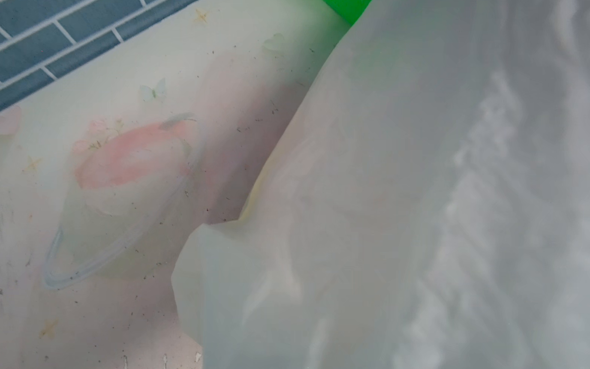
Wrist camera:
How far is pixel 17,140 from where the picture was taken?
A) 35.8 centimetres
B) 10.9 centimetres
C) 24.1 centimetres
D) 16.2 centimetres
A
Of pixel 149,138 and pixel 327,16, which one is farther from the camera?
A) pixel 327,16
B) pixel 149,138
A
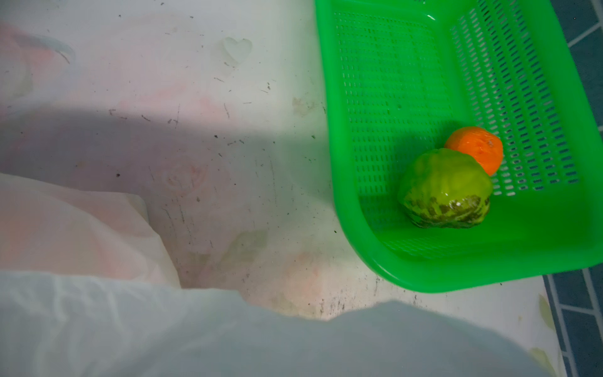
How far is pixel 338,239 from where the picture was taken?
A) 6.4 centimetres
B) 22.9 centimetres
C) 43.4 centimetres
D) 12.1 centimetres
B
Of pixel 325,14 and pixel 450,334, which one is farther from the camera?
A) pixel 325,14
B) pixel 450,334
B
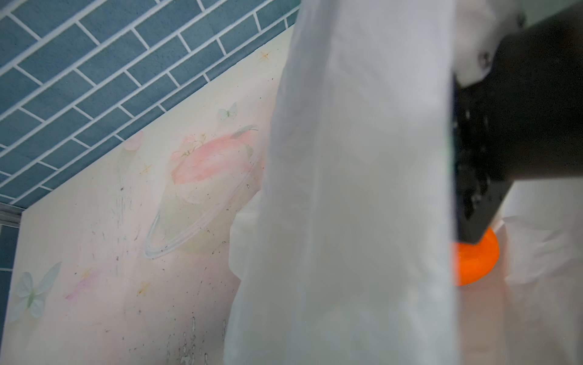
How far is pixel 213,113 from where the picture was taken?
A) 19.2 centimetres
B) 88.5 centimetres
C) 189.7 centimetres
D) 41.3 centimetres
D
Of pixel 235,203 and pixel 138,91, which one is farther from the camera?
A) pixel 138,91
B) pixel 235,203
A
